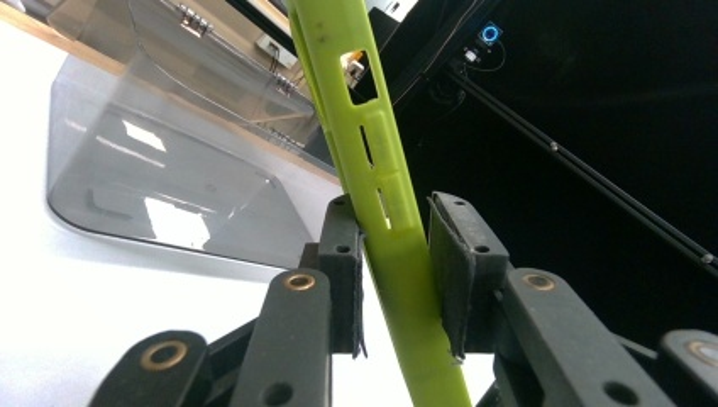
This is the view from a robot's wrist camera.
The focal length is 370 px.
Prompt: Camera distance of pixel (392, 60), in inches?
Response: about 55.8 inches

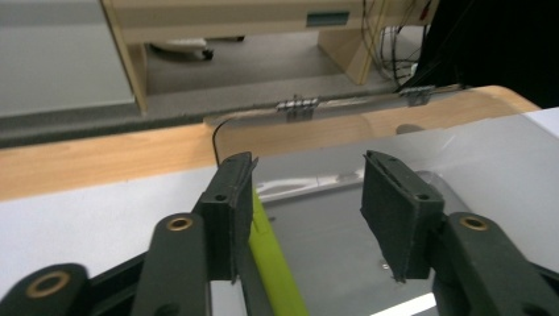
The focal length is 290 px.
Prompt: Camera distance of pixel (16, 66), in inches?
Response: about 42.4 inches

